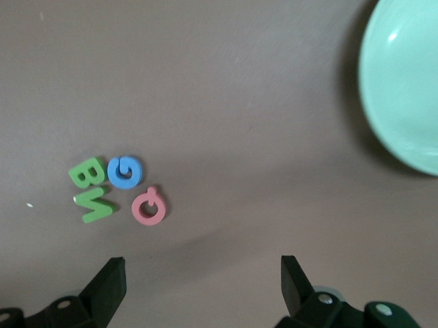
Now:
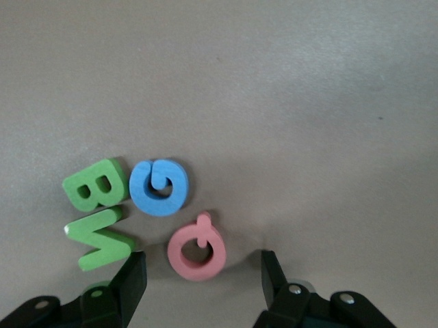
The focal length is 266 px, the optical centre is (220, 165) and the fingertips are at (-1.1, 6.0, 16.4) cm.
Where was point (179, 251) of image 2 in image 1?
[138, 209]
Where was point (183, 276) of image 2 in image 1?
[142, 223]
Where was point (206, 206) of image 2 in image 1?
[153, 182]
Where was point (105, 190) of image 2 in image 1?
[94, 176]
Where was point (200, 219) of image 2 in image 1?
[149, 189]
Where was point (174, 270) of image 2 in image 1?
[136, 219]
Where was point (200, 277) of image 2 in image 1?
[151, 222]
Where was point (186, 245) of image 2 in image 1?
[142, 205]
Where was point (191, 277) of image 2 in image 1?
[147, 223]
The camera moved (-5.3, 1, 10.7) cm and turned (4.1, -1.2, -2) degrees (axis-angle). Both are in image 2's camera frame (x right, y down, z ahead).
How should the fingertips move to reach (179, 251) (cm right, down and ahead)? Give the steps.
Same point in image 1: (138, 209)
Lens distortion: small
With the camera's turn undone = (138, 209) rotated by (-4.1, 1.2, 2) degrees = (141, 226)
Parallax in x = 141 − 179 = -38 px
Pixels from centre = 141 − 220 = -79 px
Depth = (focal length × move right − pixels from centre × move ahead) / parallax = (266 × (-5.3) − (-79) × 10.7) / (-38) = (-1409.8 − (-845.3)) / (-38) = -564.5 / (-38) = 14.9 cm
Right of the camera = (x − centre x) × depth / focal length = (179 − 220) × 14.9 / 266 = -2.3 cm
Down from the camera = (y − centre y) × depth / focal length = (251 − 165) × 14.9 / 266 = 4.8 cm
Offset = (right, down, depth) − fingertips = (-2.3, 4.8, 14.9) − (-1.1, 6.0, 16.4) = (-1.2, -1.2, -1.5) cm
Between the fingers? maybe
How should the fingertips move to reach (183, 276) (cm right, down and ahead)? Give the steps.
Same point in image 1: (142, 223)
Lens distortion: small
With the camera's turn undone = (142, 223) rotated by (-4.1, 1.2, 2) degrees = (144, 240)
Parallax in x = 144 − 183 = -39 px
Pixels from centre = 144 − 220 = -76 px
Depth = (focal length × move right − pixels from centre × move ahead) / parallax = (266 × (-5.3) − (-76) × 10.7) / (-39) = (-1409.8 − (-813.2)) / (-39) = -596.6 / (-39) = 15.3 cm
Right of the camera = (x − centre x) × depth / focal length = (183 − 220) × 15.3 / 266 = -2.1 cm
Down from the camera = (y − centre y) × depth / focal length = (276 − 165) × 15.3 / 266 = 6.4 cm
Offset = (right, down, depth) − fingertips = (-2.1, 6.4, 15.3) − (-1.1, 6.0, 16.4) = (-1.0, 0.4, -1.1) cm
Between the fingers? yes
